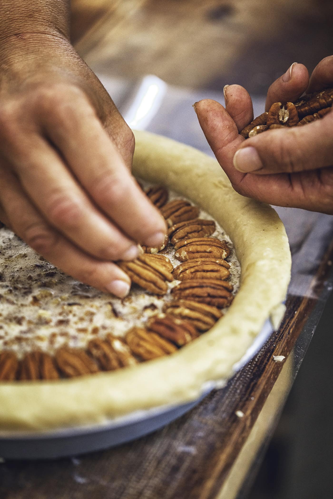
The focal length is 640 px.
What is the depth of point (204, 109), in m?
0.364
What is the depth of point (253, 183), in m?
0.353
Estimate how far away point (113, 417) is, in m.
0.267
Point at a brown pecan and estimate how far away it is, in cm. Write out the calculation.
Position in the image: (205, 291)
Endpoints: (173, 288), (232, 295)
Size in pixels = √((232 - 173)² + (295 - 288)²) = 59 px
Physical size ≈ 3.1 cm
Distance from the camera = focal length × physical size / size in pixels = 640 × 3.1 / 59 = 33.6 cm
